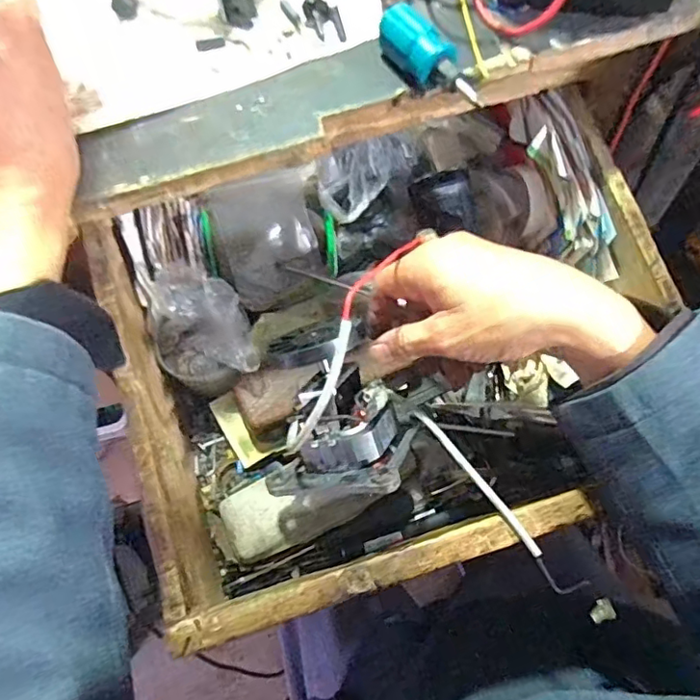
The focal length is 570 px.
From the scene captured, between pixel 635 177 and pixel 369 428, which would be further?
pixel 635 177

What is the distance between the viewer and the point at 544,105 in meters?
0.45

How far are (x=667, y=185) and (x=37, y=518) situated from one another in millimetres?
594

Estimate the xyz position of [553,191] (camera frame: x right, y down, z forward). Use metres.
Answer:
(0.161, -0.125, 0.454)

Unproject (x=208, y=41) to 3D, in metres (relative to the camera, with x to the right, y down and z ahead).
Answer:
(-0.090, -0.196, 0.376)

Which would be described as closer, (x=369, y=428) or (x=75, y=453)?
(x=75, y=453)

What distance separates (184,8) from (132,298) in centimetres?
20.7

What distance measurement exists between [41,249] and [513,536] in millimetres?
303

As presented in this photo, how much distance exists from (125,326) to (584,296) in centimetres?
31.4

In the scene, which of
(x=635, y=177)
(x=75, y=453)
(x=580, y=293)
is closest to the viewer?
(x=75, y=453)

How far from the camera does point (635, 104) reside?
469 mm

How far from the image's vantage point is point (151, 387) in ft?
1.42

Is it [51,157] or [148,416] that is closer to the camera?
[51,157]

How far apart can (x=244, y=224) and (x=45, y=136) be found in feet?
0.78

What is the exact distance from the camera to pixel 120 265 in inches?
17.85

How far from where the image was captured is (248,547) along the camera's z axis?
413mm

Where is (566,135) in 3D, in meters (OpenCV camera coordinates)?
(0.167, -0.164, 0.443)

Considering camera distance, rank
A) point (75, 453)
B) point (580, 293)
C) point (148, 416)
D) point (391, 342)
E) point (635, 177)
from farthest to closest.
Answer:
point (635, 177)
point (148, 416)
point (391, 342)
point (580, 293)
point (75, 453)

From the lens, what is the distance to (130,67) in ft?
1.25

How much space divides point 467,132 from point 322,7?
0.564 feet

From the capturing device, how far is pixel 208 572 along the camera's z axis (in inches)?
16.53

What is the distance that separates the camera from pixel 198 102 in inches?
14.35

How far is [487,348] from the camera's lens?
321mm
